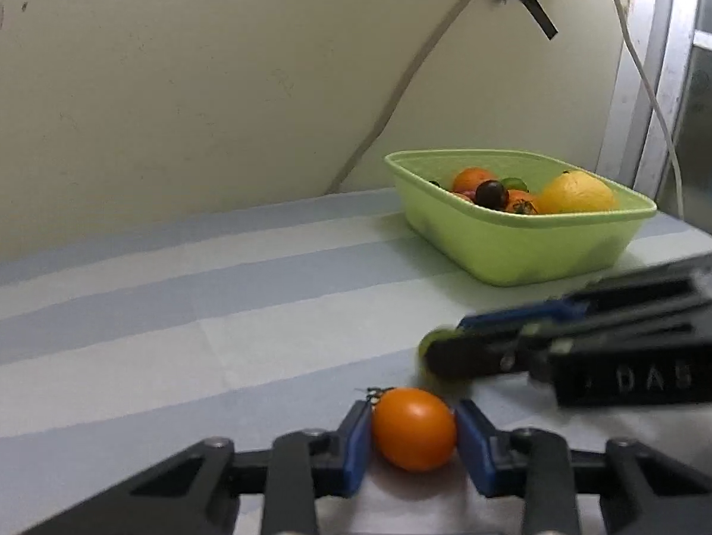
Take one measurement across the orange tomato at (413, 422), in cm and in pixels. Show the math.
Actual size ≈ 2.9 cm
Endpoints: (412, 387), (415, 473)
Apparent size = √((415 − 412)² + (473 − 387)²) = 86 px
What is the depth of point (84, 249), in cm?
29.6
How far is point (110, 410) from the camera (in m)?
0.164
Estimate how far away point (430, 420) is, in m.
0.136
